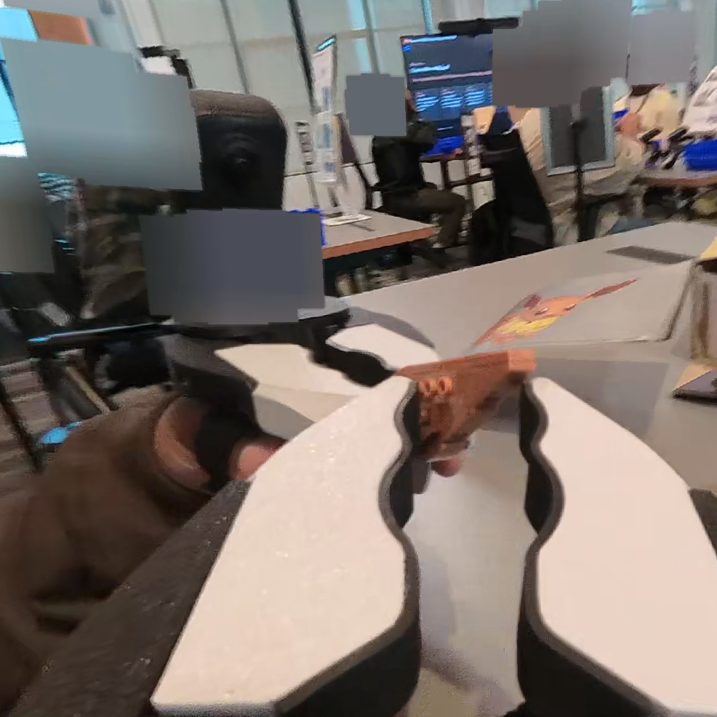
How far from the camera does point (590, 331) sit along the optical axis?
1.047ft

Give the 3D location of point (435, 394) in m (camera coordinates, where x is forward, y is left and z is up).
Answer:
(0.155, -0.022, -0.010)

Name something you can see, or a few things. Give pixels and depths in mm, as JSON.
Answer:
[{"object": "assembly", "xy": [458, 390], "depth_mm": 149}, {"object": "booklet", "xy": [553, 310], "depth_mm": 379}]

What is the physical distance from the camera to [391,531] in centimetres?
8.4

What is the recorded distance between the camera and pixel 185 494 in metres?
0.279

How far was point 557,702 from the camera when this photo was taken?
65 millimetres

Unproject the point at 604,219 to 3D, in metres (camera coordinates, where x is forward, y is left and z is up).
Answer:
(2.392, -1.051, 0.578)

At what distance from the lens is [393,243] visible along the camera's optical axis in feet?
6.866

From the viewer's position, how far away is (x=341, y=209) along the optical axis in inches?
98.50

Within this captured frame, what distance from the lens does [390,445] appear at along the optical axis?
0.339ft

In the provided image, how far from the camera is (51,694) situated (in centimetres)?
6.7

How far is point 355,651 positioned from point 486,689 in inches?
6.40
